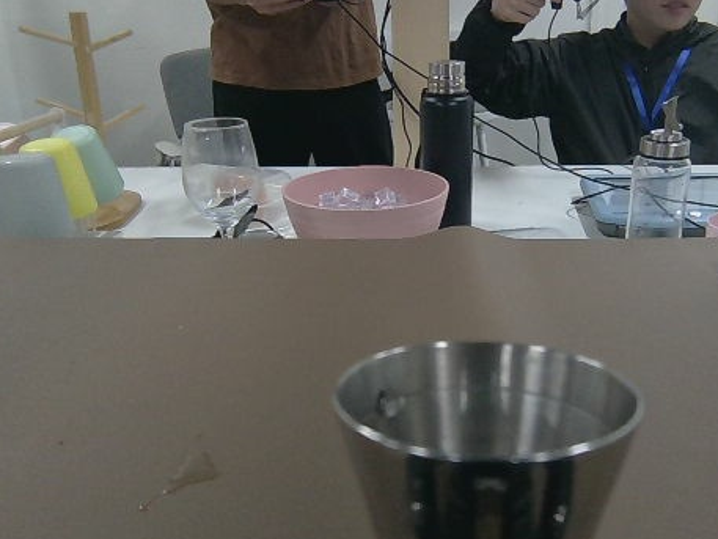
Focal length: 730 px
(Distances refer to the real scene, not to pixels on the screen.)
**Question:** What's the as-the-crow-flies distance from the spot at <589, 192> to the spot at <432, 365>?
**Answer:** About 88.4 centimetres

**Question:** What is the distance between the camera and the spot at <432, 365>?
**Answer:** About 24.5 centimetres

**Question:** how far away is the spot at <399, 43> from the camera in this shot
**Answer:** About 117.9 centimetres

